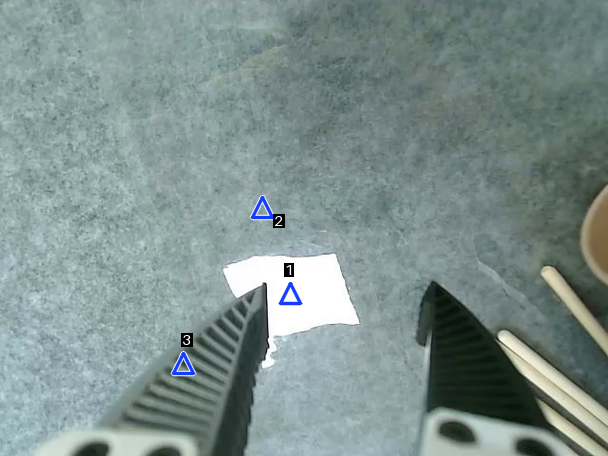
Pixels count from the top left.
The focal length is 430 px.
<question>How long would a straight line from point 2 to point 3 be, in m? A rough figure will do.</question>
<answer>0.09 metres</answer>
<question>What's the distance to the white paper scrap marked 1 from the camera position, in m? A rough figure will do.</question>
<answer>0.19 metres</answer>
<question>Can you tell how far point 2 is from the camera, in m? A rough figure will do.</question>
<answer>0.18 metres</answer>
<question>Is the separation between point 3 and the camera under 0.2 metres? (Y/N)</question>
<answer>Y</answer>
